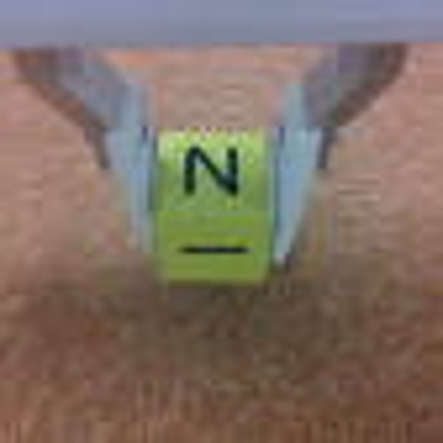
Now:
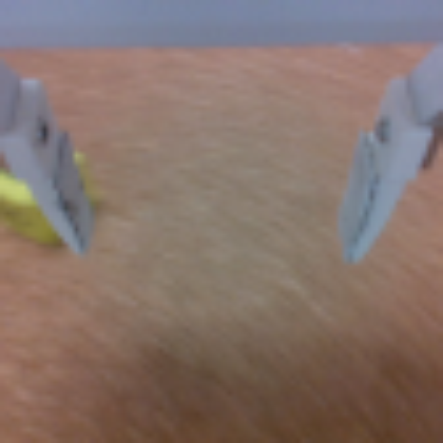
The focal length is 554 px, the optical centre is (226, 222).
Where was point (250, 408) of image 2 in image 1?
out of view
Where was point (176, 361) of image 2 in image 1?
out of view
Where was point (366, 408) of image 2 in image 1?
out of view
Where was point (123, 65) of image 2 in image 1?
[190, 79]
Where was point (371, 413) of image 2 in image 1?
out of view
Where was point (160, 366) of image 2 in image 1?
out of view
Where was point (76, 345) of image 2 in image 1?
out of view
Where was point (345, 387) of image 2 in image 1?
out of view
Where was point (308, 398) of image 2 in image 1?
out of view
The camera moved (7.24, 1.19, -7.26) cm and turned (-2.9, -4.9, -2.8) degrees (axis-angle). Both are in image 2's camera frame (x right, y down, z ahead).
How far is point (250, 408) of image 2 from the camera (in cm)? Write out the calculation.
Match in image 1: out of view, so can't triangulate
Depth ≈ 21.9 cm
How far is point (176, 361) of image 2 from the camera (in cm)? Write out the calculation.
Match in image 1: out of view, so can't triangulate
Depth ≈ 23.3 cm
